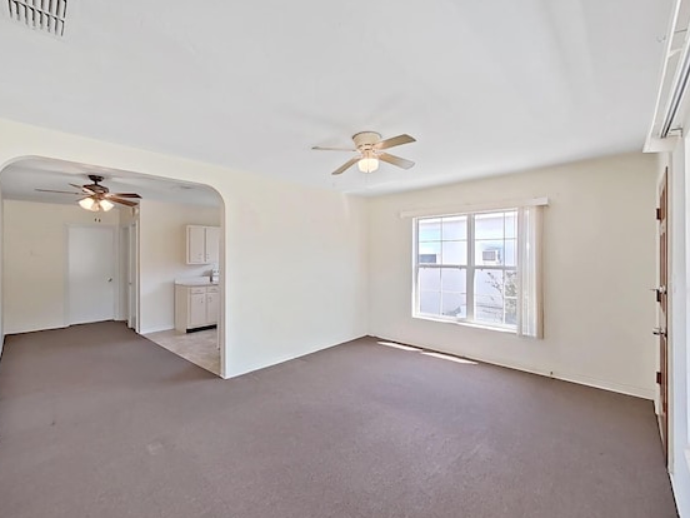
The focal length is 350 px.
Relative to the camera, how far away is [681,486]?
1833mm

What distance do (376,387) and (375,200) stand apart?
9.95 ft

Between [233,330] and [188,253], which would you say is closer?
[233,330]

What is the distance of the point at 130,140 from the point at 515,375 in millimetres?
4506

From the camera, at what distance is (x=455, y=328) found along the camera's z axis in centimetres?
467

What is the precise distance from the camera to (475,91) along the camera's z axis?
6.85 ft

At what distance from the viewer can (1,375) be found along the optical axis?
12.8ft

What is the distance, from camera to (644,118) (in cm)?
247

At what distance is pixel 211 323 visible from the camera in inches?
251

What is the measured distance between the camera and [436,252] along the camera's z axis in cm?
498

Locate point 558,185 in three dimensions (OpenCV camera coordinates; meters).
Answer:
(2.34, -0.80, 3.79)

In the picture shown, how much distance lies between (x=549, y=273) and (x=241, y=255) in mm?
3503

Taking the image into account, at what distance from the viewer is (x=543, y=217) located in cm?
389

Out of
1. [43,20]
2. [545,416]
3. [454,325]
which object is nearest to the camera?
[43,20]

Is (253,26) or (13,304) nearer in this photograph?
(253,26)

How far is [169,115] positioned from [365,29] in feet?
5.28

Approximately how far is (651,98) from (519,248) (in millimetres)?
2023

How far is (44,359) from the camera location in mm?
4500

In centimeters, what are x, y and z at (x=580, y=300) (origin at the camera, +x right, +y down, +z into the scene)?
(248, 44, 367)

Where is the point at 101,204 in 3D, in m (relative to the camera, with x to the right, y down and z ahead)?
(-3.28, -0.74, 4.61)

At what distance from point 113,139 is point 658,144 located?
13.1 ft

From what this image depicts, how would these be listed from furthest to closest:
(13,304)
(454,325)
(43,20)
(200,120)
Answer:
(13,304), (454,325), (200,120), (43,20)

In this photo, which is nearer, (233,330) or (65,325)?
(233,330)
